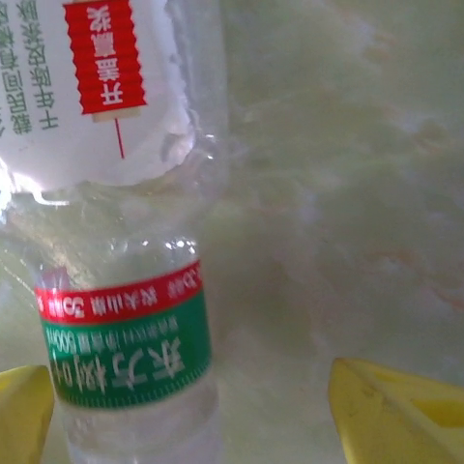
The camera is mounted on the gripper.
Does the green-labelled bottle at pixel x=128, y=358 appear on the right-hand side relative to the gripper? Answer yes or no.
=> no
